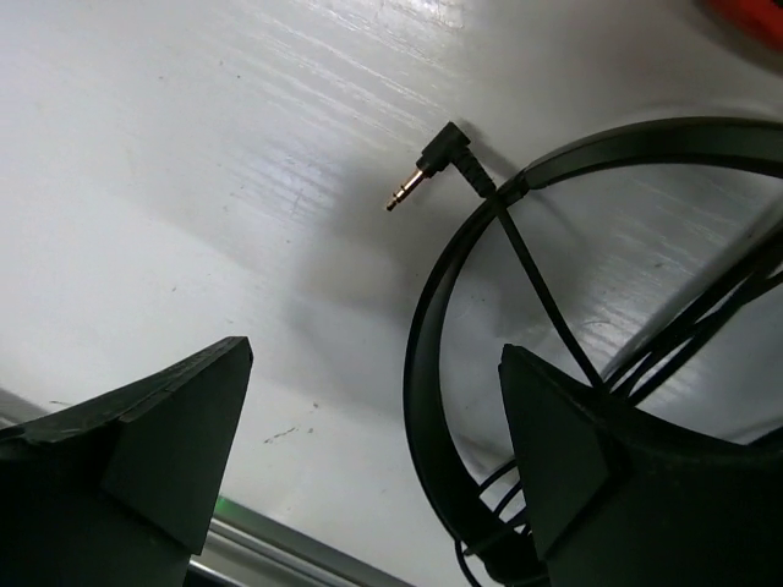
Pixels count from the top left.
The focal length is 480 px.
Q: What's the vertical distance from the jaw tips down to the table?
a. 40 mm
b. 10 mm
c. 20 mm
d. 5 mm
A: c.
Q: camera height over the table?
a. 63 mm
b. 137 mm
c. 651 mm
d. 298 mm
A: b.
